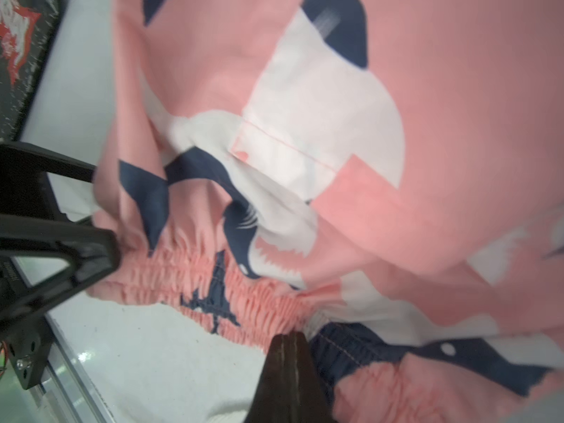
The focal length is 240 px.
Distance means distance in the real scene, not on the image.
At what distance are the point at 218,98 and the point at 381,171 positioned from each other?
64 millimetres

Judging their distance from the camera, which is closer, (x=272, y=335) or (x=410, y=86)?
(x=410, y=86)

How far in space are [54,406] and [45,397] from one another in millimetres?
19

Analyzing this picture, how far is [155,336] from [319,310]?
0.135m

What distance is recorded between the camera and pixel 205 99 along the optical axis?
92 mm

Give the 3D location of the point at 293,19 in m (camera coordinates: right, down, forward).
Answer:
(0.004, -0.059, 0.078)

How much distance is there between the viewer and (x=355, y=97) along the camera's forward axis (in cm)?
7.2

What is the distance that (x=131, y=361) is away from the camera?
18.5cm

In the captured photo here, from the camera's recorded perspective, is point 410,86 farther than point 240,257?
No

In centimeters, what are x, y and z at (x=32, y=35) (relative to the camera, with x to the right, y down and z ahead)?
(-25.2, -16.7, 25.0)

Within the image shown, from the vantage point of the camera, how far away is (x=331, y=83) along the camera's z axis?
0.074 metres

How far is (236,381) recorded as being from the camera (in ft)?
0.460

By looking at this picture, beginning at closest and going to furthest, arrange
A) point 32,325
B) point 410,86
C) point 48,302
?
point 410,86, point 48,302, point 32,325

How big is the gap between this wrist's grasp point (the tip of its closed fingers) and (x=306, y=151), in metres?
0.071

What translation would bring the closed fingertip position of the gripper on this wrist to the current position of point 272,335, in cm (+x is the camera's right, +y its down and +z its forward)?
(-0.9, 0.1, 1.2)

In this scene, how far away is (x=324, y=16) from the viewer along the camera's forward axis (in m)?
0.073

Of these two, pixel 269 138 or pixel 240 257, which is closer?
pixel 269 138

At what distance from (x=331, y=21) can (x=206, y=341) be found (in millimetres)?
165

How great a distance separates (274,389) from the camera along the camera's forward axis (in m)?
0.066

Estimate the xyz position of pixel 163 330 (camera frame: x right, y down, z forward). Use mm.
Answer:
(-83, 77, 170)

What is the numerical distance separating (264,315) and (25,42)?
1.190 ft

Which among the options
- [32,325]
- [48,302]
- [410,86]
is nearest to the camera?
[410,86]

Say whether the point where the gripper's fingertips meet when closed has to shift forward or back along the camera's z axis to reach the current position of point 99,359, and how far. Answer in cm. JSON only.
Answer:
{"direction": "forward", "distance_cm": 10.9}

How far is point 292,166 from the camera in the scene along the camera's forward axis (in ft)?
0.270

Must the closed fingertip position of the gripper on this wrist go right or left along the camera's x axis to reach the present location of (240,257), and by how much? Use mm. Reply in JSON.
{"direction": "left", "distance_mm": 23}

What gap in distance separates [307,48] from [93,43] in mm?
238

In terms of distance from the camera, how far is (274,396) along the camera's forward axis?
2.51 inches
